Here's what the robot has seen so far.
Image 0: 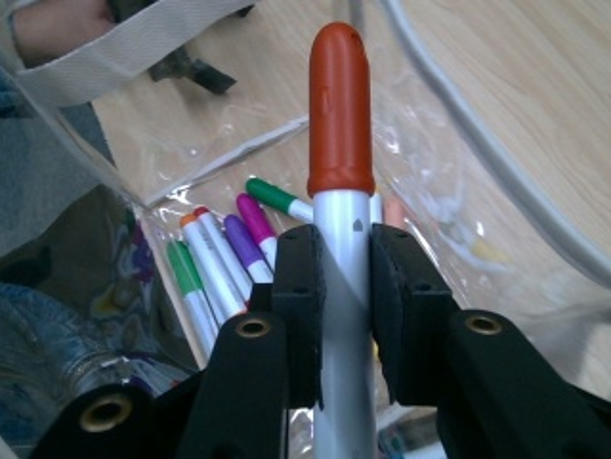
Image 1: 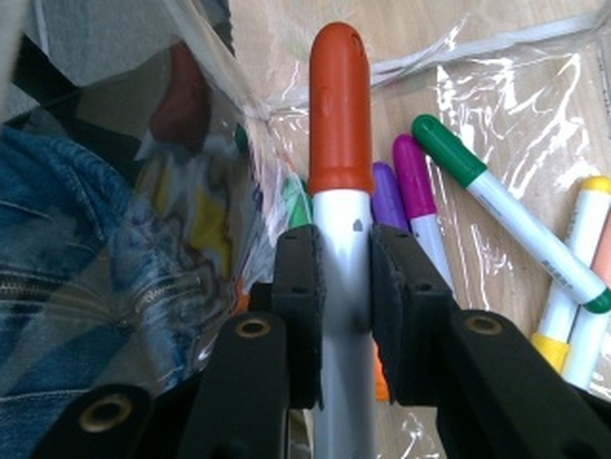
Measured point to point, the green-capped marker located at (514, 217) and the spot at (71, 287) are 25 centimeters apart.
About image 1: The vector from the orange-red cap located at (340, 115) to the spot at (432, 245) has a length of 13 centimeters.
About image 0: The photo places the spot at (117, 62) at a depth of 21 centimeters.
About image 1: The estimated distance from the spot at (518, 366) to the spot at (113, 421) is 6 centimeters.
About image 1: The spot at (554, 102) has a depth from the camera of 23 centimeters.
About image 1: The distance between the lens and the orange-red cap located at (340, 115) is 11 centimeters.
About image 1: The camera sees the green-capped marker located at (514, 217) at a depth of 21 centimeters.
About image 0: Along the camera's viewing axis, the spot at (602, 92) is 36 centimeters out.
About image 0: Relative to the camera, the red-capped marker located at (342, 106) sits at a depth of 12 centimeters.
